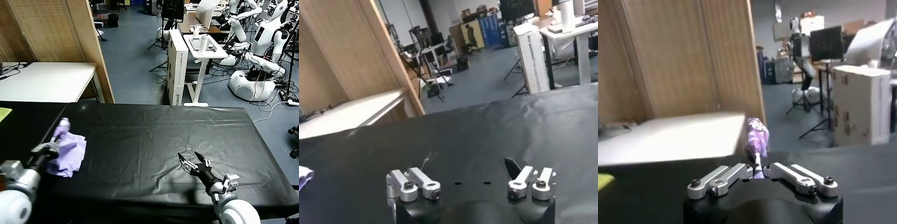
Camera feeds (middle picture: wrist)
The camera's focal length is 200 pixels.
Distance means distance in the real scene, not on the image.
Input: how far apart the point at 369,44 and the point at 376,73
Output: 23.4 centimetres
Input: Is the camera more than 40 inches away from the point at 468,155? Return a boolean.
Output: False
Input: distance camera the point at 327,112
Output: 155.5 centimetres
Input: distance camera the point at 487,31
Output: 621.1 centimetres
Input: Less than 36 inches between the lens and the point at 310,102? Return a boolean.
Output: False
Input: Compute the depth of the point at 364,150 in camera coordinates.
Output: 62.3 centimetres
